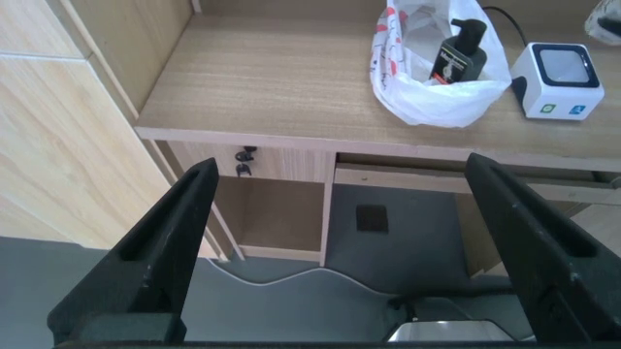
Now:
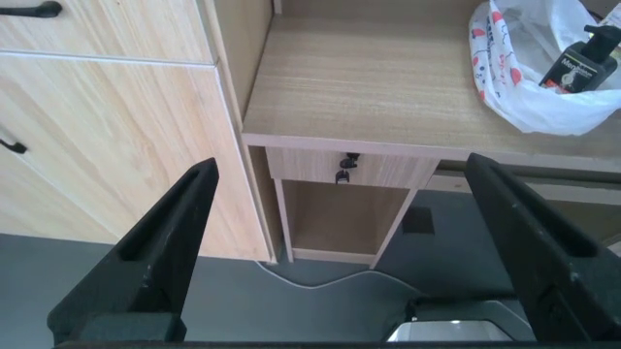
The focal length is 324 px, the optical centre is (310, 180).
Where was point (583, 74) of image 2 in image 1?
[457, 66]
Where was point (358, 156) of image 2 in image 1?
[256, 149]
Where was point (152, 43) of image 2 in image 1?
[18, 37]
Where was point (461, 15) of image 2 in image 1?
[378, 13]
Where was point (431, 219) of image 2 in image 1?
[386, 217]
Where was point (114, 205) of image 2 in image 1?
[47, 200]
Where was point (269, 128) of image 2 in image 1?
[161, 121]
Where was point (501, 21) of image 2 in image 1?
[391, 16]
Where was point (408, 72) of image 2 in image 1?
[311, 67]
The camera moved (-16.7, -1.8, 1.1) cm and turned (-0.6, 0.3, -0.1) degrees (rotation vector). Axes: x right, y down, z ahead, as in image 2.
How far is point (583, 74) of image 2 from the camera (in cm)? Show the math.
Match in image 1: (457, 66)
Lens distortion: small
Corrected for the turn = (457, 66) rotated by (0.6, -0.3, 0.1) degrees = (456, 63)
Parallax in x = 456 − 583 = -127 px
Pixels from centre = 456 − 310 = 146 px
Depth = (focal length × move right − pixels from centre × move ahead) ÷ parallax = (324 × (-16.7) − 146 × 1.1) ÷ (-127) = (-5410.8 − 160.6) ÷ (-127) = -5571.4 ÷ (-127) = 43.9 cm
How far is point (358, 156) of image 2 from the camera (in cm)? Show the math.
Match in image 1: (256, 149)
Lens distortion: small
Corrected for the turn = (256, 149) rotated by (0.6, -0.3, 0.1) degrees = (254, 145)
Parallax in x = 254 − 358 = -104 px
Pixels from centre = 254 − 310 = -56 px
Depth = (focal length × move right − pixels from centre × move ahead) ÷ parallax = (324 × (-16.7) − (-56) × 1.1) ÷ (-104) = (-5410.8 − (-61.6)) ÷ (-104) = -5349.2 ÷ (-104) = 51.4 cm
